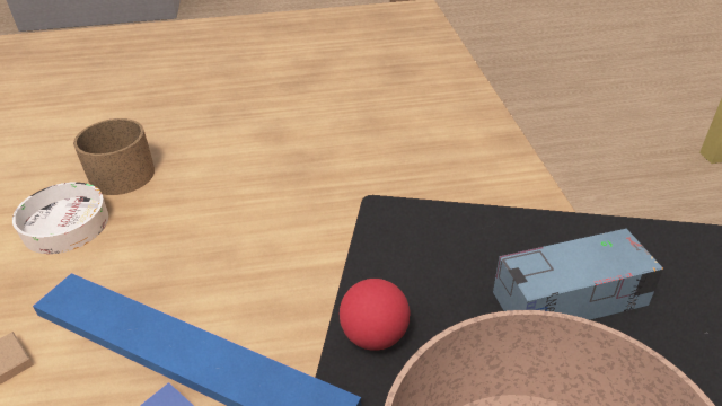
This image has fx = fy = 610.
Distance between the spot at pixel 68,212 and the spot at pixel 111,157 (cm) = 5.6
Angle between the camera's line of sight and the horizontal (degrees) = 40
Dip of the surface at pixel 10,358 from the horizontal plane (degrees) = 0
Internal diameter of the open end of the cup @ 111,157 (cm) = 5.0
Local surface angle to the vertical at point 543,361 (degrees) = 10
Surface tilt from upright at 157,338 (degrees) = 90
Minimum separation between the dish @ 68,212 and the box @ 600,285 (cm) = 29.5
